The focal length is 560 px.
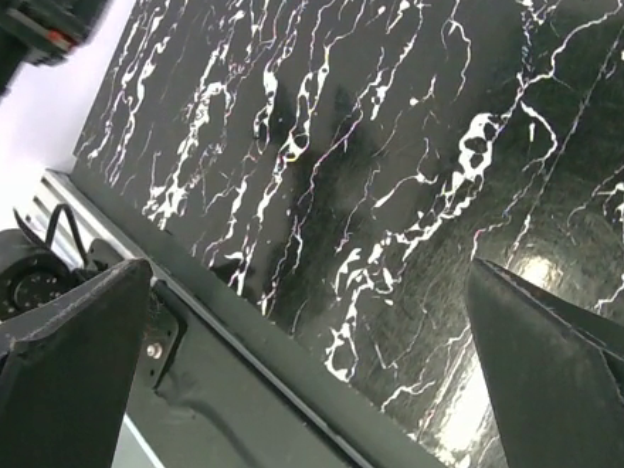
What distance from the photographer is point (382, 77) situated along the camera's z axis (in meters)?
0.413

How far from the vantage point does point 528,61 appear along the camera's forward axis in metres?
0.340

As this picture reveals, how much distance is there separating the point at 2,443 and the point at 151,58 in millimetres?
626

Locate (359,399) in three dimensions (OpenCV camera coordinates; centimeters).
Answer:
(3.2, 11.0, 37.8)

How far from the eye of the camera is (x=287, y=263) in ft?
1.443

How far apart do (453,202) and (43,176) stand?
62.2 centimetres

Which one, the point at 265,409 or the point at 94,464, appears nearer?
the point at 94,464

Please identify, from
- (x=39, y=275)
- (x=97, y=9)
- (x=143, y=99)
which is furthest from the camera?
(x=143, y=99)

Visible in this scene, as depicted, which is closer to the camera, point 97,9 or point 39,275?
point 97,9

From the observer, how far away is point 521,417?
115 mm

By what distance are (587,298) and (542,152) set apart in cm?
8.8

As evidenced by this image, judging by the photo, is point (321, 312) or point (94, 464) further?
point (321, 312)

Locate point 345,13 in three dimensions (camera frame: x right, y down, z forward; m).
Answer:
(0.027, -0.183, 0.450)

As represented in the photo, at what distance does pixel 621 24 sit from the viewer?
12.10 inches

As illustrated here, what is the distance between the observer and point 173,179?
563 mm

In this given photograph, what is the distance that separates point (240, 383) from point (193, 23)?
0.387 m

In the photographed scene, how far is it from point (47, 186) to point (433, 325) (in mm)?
607

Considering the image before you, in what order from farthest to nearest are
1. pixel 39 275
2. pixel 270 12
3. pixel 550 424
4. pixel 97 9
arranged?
pixel 270 12 → pixel 39 275 → pixel 97 9 → pixel 550 424

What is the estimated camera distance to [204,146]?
1.770 ft

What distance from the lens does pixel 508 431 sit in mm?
121

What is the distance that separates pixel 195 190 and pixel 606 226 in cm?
36.4

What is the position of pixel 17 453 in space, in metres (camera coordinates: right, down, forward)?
(-0.045, 0.033, 0.085)

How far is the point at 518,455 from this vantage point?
116 mm
